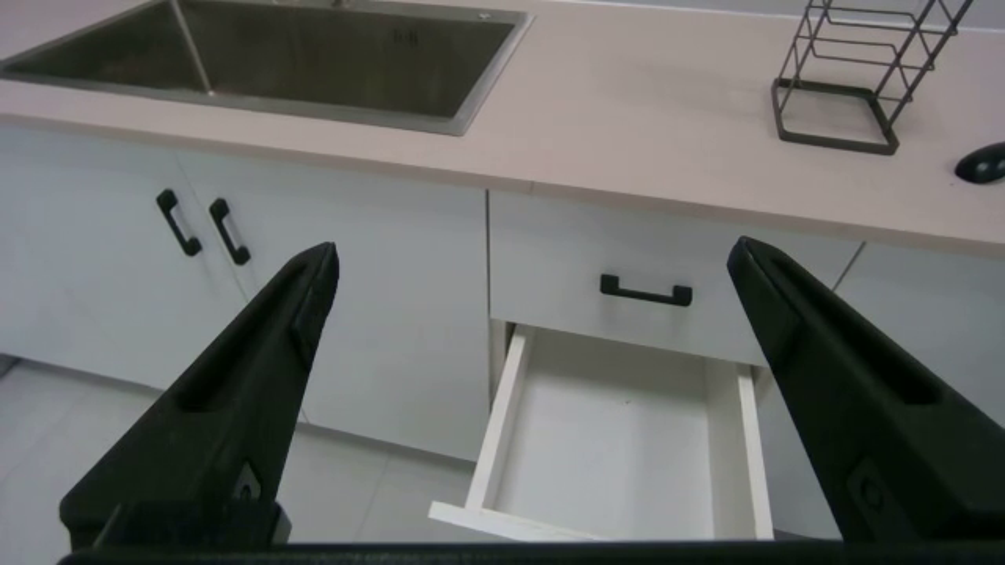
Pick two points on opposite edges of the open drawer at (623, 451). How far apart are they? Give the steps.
Physical span ≈ 32.5 cm
Edge pixels: (489, 427), (764, 477)
Apparent span = √((764 - 489)² + (477 - 427)²) = 280 px
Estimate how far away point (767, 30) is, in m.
0.84
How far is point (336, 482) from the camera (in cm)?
104.0
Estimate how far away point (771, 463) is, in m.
0.78
